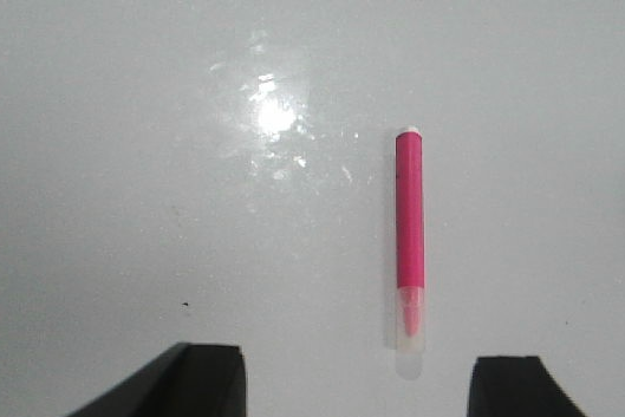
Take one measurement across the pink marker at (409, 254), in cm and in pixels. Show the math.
Physical size ≈ 12.8 cm
Opposite edges: (409, 128), (409, 351)
Apparent size = 351 - 128 = 223 px
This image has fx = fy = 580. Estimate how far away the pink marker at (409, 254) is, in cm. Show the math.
Distance from the camera = focal length · physical size / apparent size = 580 · 12.8 / 223 = 33.3 cm
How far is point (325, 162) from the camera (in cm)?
34.1
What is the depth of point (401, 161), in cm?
33.4
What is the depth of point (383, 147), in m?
0.35
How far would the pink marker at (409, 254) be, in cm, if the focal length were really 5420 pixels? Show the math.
Distance from the camera = focal length · physical size / apparent size = 5420 · 12.8 / 223 = 311.1 cm
